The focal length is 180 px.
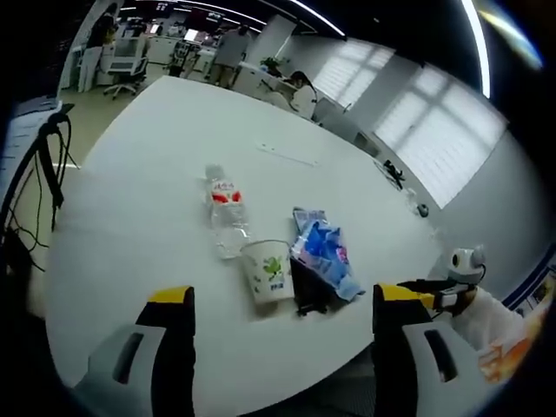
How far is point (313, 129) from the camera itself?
1.095m

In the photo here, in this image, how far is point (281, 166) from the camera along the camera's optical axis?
54.4cm

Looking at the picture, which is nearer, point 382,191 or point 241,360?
point 241,360

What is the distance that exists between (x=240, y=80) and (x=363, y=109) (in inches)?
91.37

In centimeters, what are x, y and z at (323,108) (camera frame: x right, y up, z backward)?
(56.5, 140.7, -229.4)

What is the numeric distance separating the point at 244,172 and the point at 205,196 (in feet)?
0.446

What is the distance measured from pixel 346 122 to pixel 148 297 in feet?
7.274

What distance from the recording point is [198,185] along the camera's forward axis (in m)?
0.330

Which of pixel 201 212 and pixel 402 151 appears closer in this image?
pixel 201 212

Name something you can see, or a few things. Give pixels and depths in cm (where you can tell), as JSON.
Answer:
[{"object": "white table", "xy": [139, 200], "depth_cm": 23.8}, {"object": "red label", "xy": [227, 197], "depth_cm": 26.9}, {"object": "stand", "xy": [52, 167]}, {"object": "thin white strip", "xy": [287, 155], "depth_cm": 61.5}]

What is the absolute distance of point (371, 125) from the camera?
2.765m

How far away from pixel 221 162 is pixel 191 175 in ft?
0.309

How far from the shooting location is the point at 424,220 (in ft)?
4.578

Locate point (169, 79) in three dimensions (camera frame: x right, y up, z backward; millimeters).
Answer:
(-577, 647, -623)

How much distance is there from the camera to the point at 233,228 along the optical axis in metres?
0.308

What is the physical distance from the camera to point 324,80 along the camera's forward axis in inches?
147.35

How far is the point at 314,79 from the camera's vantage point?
4.037 metres

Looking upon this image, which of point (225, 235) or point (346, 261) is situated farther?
point (346, 261)
